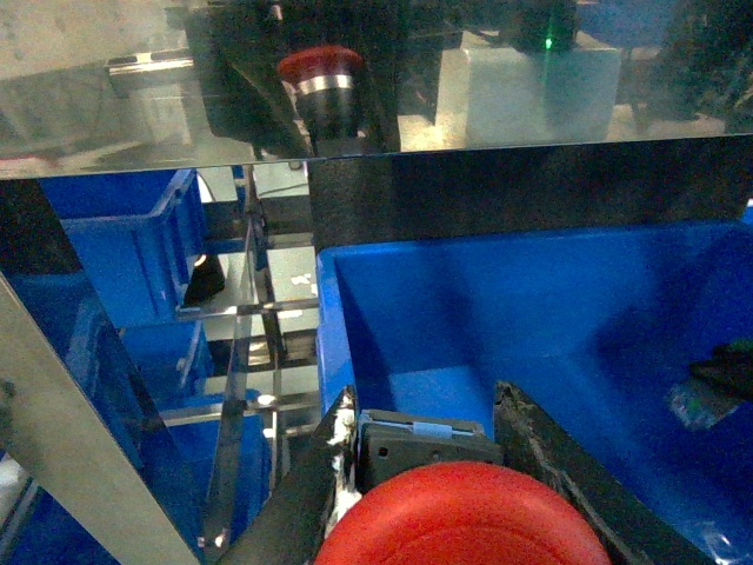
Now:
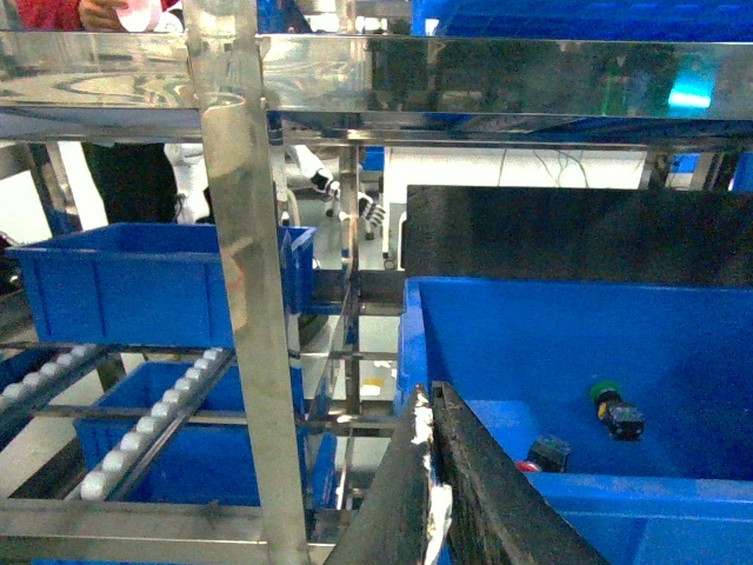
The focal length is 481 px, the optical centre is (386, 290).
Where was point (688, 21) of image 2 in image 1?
out of view
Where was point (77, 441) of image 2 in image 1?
out of view
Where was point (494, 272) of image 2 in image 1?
[425, 232]
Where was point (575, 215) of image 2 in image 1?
[519, 156]
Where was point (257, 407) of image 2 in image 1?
[131, 537]
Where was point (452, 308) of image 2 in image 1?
[378, 282]
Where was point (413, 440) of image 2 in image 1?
on the gripper
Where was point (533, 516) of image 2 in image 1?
on the gripper
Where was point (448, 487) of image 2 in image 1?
on the gripper
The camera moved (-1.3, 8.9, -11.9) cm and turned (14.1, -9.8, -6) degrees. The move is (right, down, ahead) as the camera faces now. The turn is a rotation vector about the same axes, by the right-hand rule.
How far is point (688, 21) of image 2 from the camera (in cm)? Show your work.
In image 1: out of view, so can't triangulate
Estimated depth ≈ 25.8 cm
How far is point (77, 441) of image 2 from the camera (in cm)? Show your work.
In image 1: out of view, so can't triangulate
Estimated depth ≈ 109.0 cm
